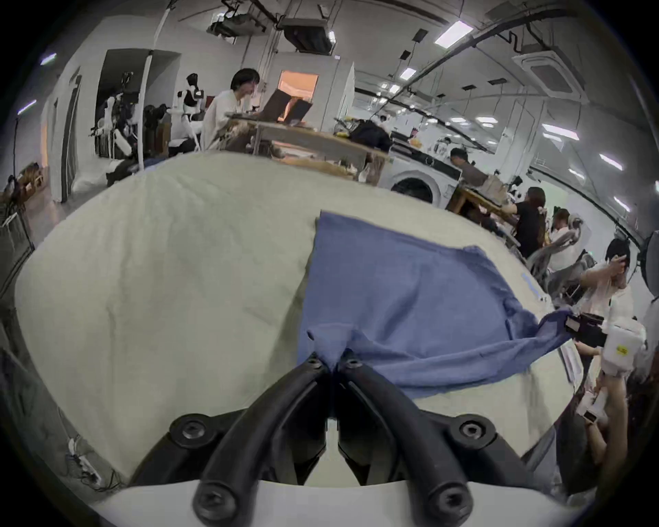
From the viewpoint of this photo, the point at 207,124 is 1072 millimeters away.
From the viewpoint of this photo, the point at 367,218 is 529 millimeters away.
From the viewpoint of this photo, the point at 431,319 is 266 millimeters away.
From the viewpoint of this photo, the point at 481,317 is 293 millimeters away.
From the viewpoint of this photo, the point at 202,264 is 254 millimeters away.
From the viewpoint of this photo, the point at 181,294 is 207 millimeters away.
